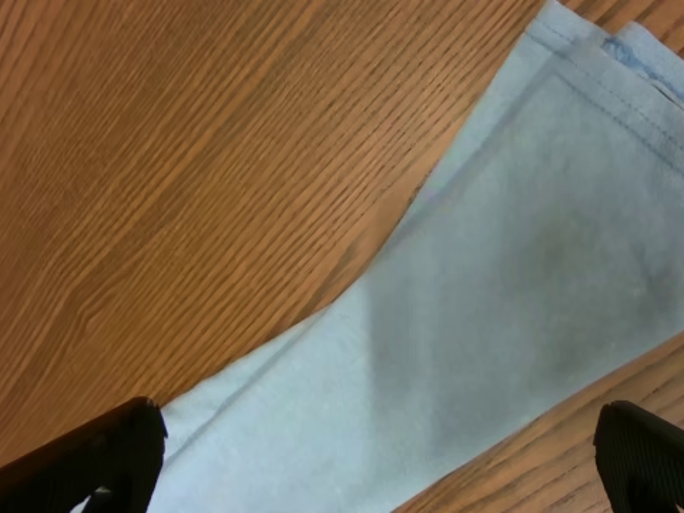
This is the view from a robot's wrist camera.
Question: Which is closer: the surface at x=274, y=168, the surface at x=660, y=372? Answer in a sentence.
Answer: The surface at x=660, y=372 is nearer.

Question: If I'm looking through this camera, how far away is the surface at x=103, y=191? I need it in centimetres. Tell me briefly.
Answer: Roughly 27cm.

Question: Distance of the surface at x=230, y=361 from camera < 20cm? Reply YES or NO.
Answer: NO

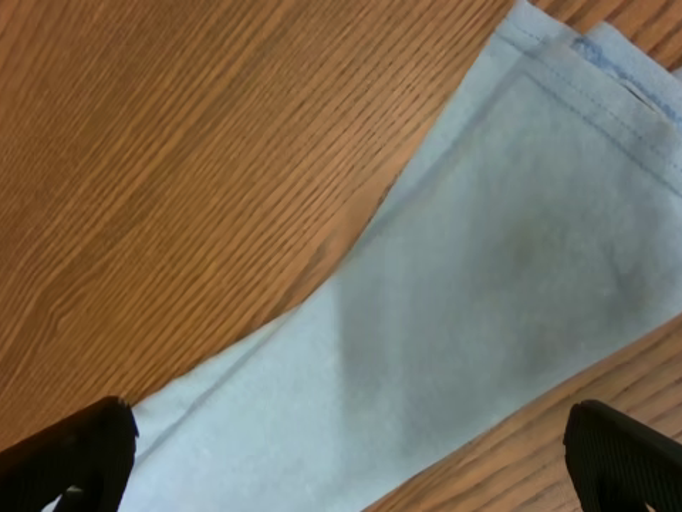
Question: Which is closer: the surface at x=299, y=101, the surface at x=144, y=447? Answer in a sentence.
Answer: The surface at x=299, y=101 is nearer.

Question: If I'm looking through this camera, how far away is the surface at x=343, y=228? I need it in centimetres. Tell me briefly.
Answer: Roughly 22cm.

Question: Distance of the surface at x=57, y=376 from camera < 40cm? Reply YES or NO.
Answer: YES

